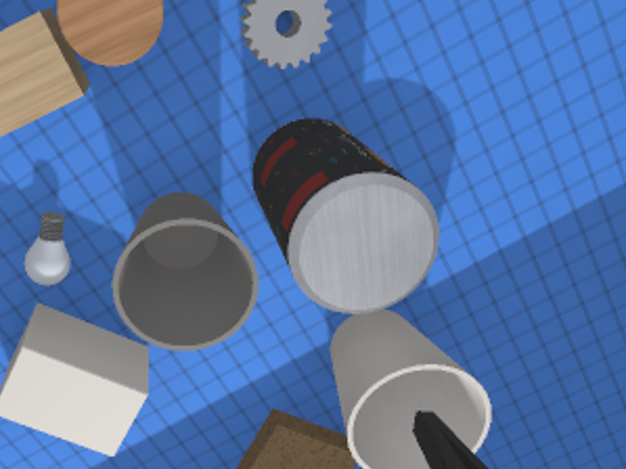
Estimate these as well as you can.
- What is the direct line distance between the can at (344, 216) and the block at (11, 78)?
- 0.177 meters
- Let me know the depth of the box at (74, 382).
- 0.360 meters
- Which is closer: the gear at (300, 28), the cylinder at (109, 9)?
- The cylinder
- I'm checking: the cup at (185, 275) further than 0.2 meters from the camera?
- Yes
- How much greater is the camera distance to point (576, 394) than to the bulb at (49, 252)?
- 0.150 meters
